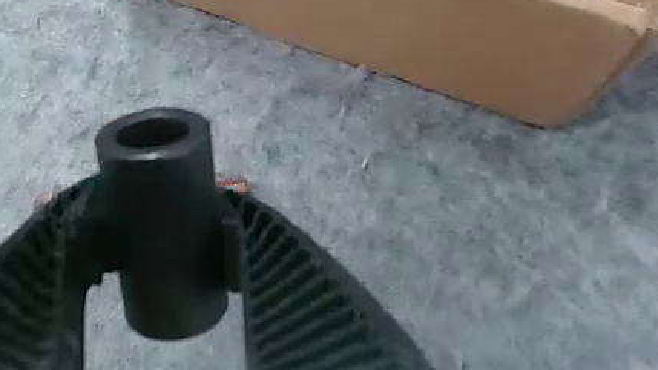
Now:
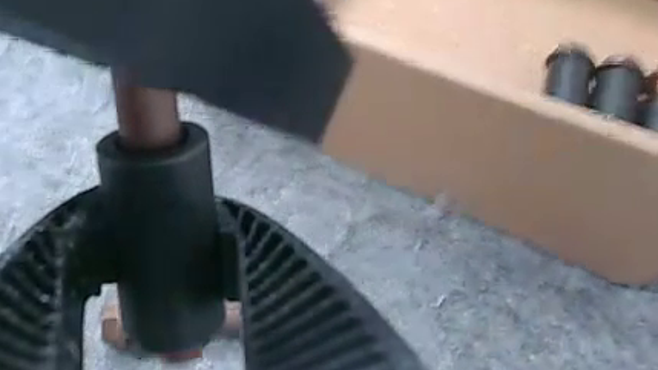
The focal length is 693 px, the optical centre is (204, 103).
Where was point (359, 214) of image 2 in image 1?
[283, 86]
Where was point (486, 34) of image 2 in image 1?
out of view
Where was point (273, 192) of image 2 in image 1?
[198, 72]
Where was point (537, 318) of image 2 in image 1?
[456, 169]
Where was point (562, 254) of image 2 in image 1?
[479, 105]
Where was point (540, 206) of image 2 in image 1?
[457, 62]
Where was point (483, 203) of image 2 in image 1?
[404, 64]
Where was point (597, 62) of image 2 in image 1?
out of view
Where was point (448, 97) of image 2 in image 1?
out of view
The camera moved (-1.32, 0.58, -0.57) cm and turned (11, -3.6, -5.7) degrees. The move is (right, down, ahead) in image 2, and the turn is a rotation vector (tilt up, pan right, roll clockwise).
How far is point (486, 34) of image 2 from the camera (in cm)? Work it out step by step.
Match in image 1: out of view, so can't triangulate
Estimated depth ≈ 33.0 cm
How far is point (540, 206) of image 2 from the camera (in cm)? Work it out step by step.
Match in image 1: (457, 62)
Lens distortion: small
Without the rotation = (457, 62) rotated by (-11, 3.6, 5.7) degrees = (507, 225)
Shift in x = 507 - 540 = -33 px
Pixels from centre = 507 - 204 = 303 px
Depth = (focal length × move right - pixels from centre × move ahead) / shift = (693 × (-1.32) - 303 × (-0.57)) / (-33) = (-914.76 - (-172.71)) / (-33) = -742.05 / (-33) = 22.5 cm
